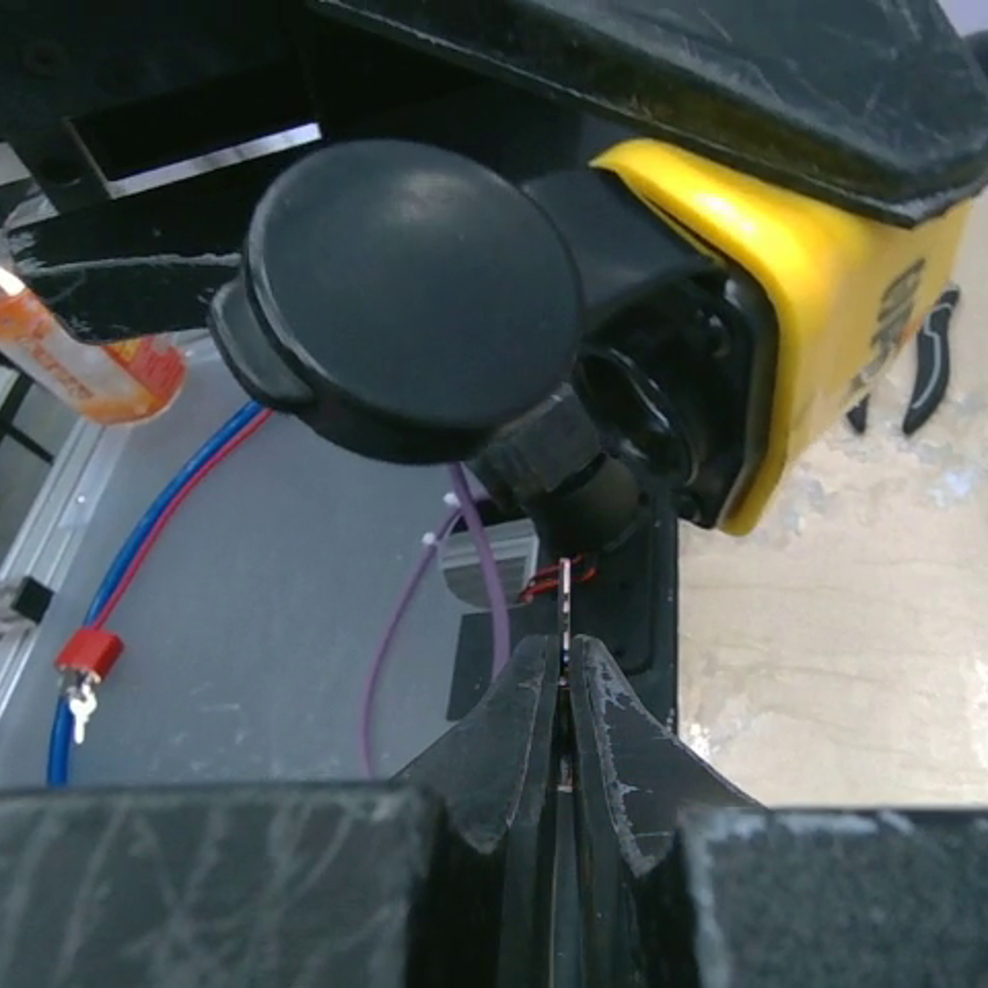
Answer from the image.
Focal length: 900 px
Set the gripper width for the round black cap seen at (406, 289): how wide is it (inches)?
Approximately 0.8 inches.

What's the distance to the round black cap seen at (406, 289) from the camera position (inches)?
Approximately 2.2 inches.

